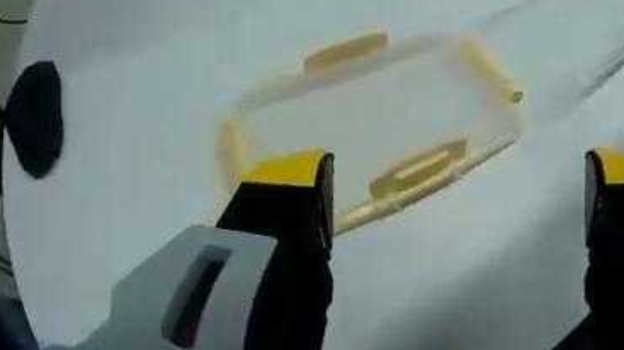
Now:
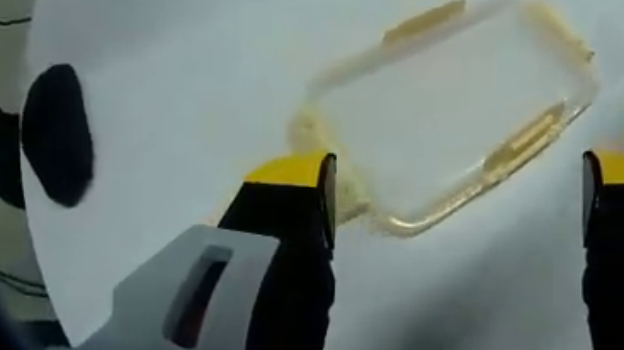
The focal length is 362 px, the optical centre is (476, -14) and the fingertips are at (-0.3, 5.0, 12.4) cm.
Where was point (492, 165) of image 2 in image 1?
[380, 193]
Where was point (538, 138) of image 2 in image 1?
[434, 172]
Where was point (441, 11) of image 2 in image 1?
[359, 43]
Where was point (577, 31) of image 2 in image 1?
[507, 72]
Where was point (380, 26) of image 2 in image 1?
[307, 53]
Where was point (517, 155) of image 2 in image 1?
[410, 186]
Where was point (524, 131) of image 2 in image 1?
[412, 163]
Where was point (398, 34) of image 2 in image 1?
[317, 63]
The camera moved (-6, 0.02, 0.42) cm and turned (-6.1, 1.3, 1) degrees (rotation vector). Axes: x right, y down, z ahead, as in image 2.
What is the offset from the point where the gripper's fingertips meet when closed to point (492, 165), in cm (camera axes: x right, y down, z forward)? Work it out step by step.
Same point in image 1: (380, 193)
Lens distortion: too large to triangulate
Depth by eye ≈ 16.4 cm
Right of the camera ≈ 0.8 cm
Down from the camera ≈ 8.9 cm
Offset = (right, down, depth) - fingertips = (0.8, 8.9, 16.4) - (-0.3, 5.0, 12.4) = (1.1, 3.9, 4.0) cm
Between the fingers? no
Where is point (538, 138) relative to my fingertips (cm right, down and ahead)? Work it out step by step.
Same point in image 1: (434, 172)
Lens distortion: too large to triangulate
Depth by eye ≈ 18.2 cm
Right of the camera ≈ 3.3 cm
Down from the camera ≈ 8.3 cm
Offset = (right, down, depth) - fingertips = (3.3, 8.3, 18.2) - (-0.3, 5.0, 12.4) = (3.6, 3.3, 5.8) cm
Between the fingers? no
